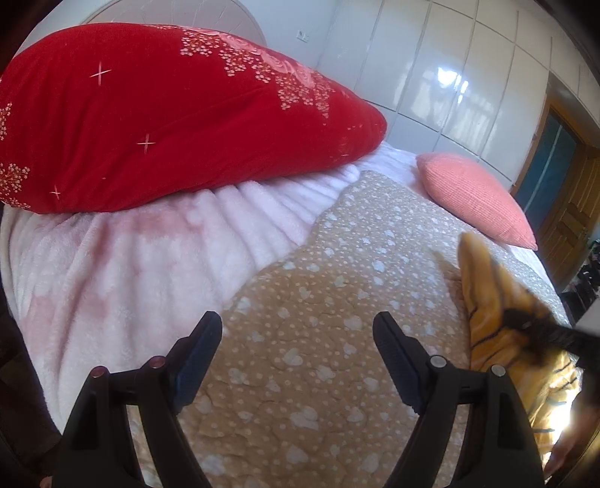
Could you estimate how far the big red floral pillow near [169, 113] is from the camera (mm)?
174 mm
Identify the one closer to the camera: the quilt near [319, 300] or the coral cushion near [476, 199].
The quilt
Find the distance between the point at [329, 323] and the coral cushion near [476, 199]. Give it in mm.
520 mm
